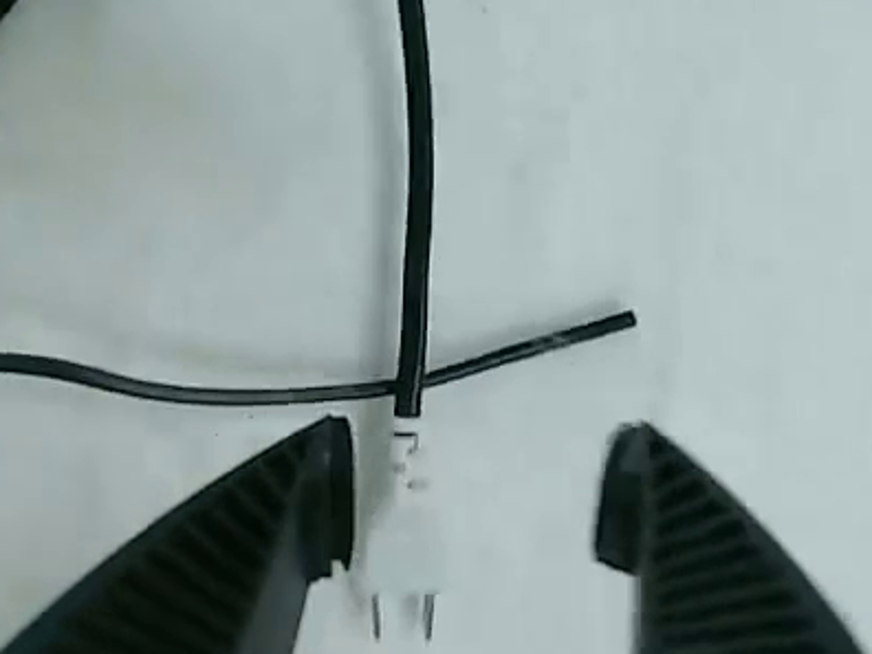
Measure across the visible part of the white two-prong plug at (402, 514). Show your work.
Physical size ≈ 4.2 cm
Edges: (402, 419), (402, 604)
Size in pixels = 604 − 419 = 185 px
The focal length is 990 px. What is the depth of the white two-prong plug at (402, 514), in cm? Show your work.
Distance from the camera = focal length × physical size ÷ size in pixels = 990 × 4.2 ÷ 185 = 22.5 cm
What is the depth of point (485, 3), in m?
0.199
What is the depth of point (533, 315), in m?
0.210
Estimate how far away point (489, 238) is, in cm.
20.7
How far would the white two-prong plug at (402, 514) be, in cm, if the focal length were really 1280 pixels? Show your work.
Distance from the camera = focal length × physical size ÷ size in pixels = 1280 × 4.2 ÷ 185 = 29.1 cm
